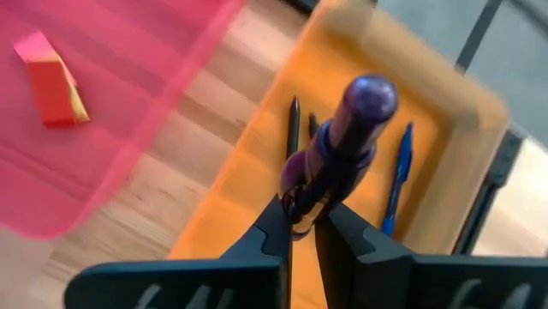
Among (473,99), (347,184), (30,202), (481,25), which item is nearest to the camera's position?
(347,184)

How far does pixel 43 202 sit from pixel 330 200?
0.25 m

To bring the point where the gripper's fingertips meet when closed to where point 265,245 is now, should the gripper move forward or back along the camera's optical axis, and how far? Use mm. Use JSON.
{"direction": "back", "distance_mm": 45}

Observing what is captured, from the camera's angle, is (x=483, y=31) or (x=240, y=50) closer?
(x=240, y=50)

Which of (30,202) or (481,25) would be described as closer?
(30,202)

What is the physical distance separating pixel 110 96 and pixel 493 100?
0.33m

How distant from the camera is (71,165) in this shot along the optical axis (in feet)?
0.73

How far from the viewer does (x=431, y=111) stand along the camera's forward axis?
0.29 m

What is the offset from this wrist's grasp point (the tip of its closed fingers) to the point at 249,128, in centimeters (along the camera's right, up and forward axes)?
(-3.8, 4.3, 14.6)

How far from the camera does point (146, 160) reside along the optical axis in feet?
0.77

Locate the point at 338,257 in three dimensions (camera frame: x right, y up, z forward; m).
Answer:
(0.016, -0.028, 0.076)

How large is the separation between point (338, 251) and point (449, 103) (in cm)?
25.3

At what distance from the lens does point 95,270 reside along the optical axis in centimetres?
3.5

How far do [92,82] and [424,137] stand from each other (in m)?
0.32

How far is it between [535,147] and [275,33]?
333 millimetres

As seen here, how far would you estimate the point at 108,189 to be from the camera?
0.745 feet

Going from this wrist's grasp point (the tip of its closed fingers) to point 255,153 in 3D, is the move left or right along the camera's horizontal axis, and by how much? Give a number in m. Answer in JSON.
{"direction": "left", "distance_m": 0.033}

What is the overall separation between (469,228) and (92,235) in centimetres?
35.1

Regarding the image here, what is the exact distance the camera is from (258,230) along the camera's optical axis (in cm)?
7.3

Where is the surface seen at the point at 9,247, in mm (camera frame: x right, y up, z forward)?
(-206, -70, 210)

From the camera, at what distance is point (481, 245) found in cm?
30.1

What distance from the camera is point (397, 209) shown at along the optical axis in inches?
11.03

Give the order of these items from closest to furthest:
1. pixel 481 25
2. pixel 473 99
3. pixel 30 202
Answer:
pixel 30 202 → pixel 473 99 → pixel 481 25

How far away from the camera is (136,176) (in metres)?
0.23

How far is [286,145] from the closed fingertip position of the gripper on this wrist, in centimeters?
15.4

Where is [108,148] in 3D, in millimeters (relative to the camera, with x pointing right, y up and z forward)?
(-142, 6, 228)
